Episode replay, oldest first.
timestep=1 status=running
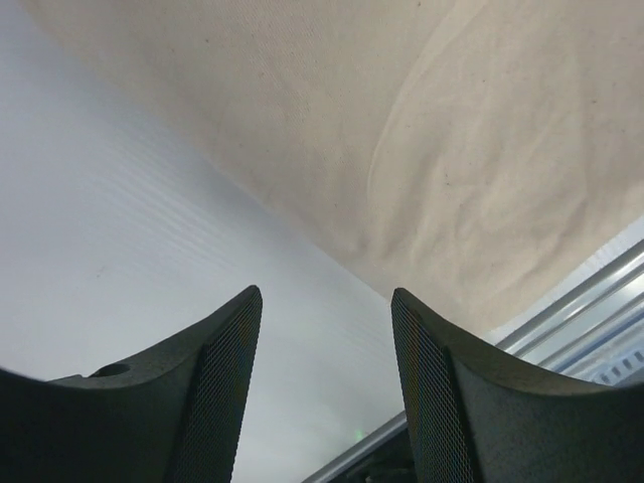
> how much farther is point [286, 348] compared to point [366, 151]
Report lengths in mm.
around 67mm
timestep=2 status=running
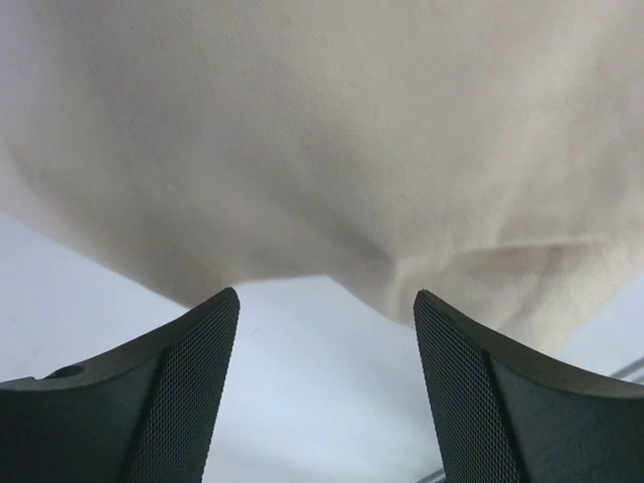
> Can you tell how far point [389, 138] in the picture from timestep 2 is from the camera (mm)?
around 120mm
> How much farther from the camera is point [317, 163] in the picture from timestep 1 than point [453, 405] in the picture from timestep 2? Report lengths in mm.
97mm
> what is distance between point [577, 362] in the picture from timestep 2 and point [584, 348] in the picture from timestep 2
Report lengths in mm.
around 17mm
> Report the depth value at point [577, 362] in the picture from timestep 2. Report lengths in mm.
around 292mm
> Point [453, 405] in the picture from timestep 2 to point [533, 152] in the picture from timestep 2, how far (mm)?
around 80mm
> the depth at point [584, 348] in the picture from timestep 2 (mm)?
around 282mm
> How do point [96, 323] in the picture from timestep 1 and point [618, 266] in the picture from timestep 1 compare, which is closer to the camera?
point [96, 323] in the picture from timestep 1
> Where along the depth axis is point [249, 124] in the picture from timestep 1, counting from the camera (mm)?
around 188mm
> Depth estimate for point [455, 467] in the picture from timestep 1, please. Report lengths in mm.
around 79mm
